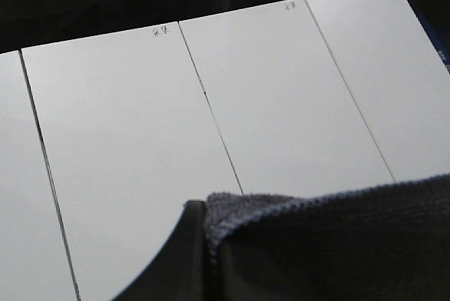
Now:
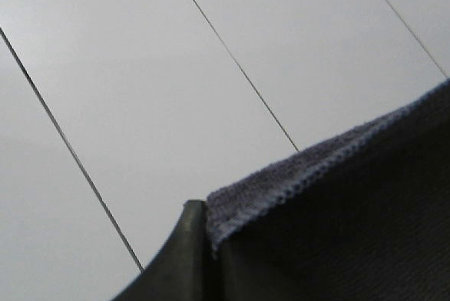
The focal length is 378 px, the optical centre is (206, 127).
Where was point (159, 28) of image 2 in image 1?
[169, 113]
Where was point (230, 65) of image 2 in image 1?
[225, 162]
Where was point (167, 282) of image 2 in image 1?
on the gripper
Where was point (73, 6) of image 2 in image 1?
[98, 77]
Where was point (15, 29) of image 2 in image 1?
[41, 85]
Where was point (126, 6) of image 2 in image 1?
[145, 88]
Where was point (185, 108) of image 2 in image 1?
[175, 193]
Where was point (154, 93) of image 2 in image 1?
[150, 172]
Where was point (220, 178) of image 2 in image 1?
hidden
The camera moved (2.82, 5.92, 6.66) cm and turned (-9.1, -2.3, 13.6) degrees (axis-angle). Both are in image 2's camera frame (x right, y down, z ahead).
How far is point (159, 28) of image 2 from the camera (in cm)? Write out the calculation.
In image 1: (169, 113)
Lens distortion: small
Without the rotation = (169, 113) rotated by (9.1, 2.3, -13.6) degrees = (174, 60)
Shift in y = 60 - 28 = 32 px
Pixels from centre = 60 - 127 = -67 px
Depth = (focal length × move down - pixels from centre × move ahead) / shift = (378 × 5.92 - (-67) × 6.66) / 32 = (2237.76 - (-446.22)) / 32 = 2683.98 / 32 = 83.9 cm
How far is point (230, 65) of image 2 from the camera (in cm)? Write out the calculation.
In image 1: (225, 162)
Lens distortion: small
Without the rotation = (225, 162) rotated by (9.1, 2.3, -13.6) degrees = (241, 95)
Shift in y = 95 - 65 = 30 px
Pixels from centre = 95 - 127 = -32 px
Depth = (focal length × move down - pixels from centre × move ahead) / shift = (378 × 5.92 - (-32) × 6.66) / 30 = (2237.76 - (-213.12)) / 30 = 2450.88 / 30 = 81.7 cm
